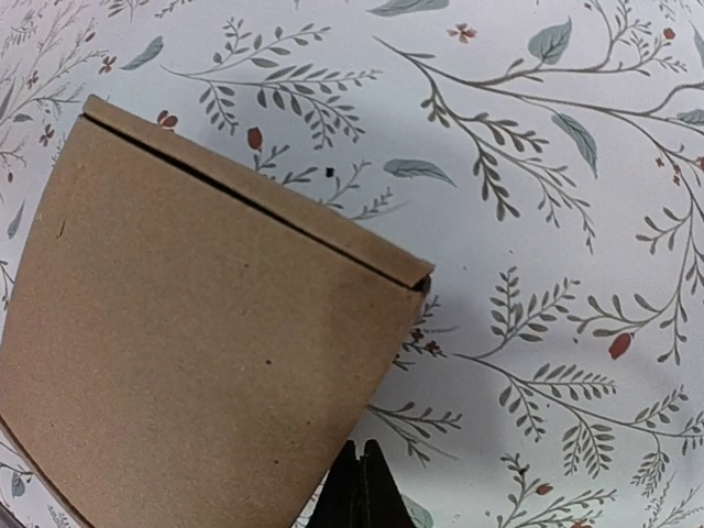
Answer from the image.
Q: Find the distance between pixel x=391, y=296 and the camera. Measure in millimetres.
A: About 64 millimetres.
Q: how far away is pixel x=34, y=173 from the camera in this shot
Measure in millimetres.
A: I'd estimate 156 millimetres.
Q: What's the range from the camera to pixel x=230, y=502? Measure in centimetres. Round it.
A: It's about 7 centimetres away.
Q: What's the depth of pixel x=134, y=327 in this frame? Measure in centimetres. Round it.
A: It's 7 centimetres away.
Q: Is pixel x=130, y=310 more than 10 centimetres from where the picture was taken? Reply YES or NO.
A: NO
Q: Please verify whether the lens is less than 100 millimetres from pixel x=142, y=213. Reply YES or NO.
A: YES
